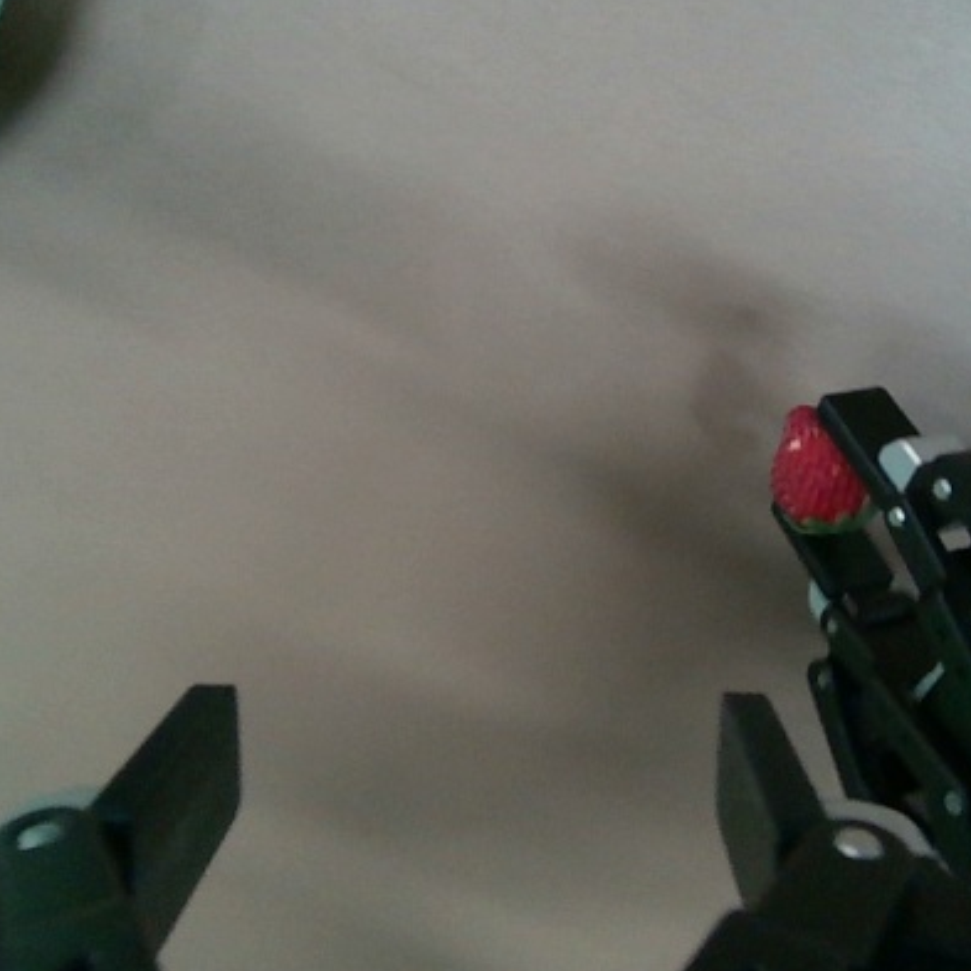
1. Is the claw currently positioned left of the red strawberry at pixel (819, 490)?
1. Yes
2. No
1
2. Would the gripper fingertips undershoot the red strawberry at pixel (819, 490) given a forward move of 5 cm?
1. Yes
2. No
1
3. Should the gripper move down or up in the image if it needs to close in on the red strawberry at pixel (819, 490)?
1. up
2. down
1
